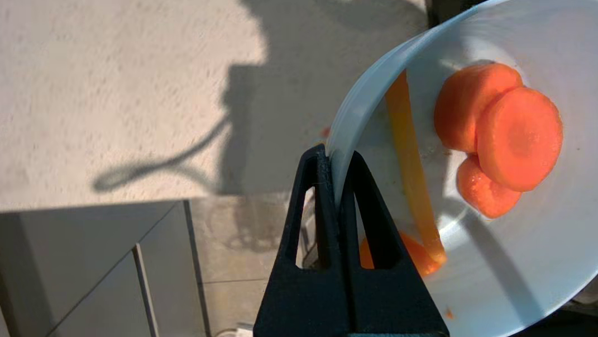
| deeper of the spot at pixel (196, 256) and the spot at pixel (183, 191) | The spot at pixel (196, 256). |
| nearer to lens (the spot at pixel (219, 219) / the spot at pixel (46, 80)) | The spot at pixel (46, 80). |
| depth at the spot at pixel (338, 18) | 308 mm. |
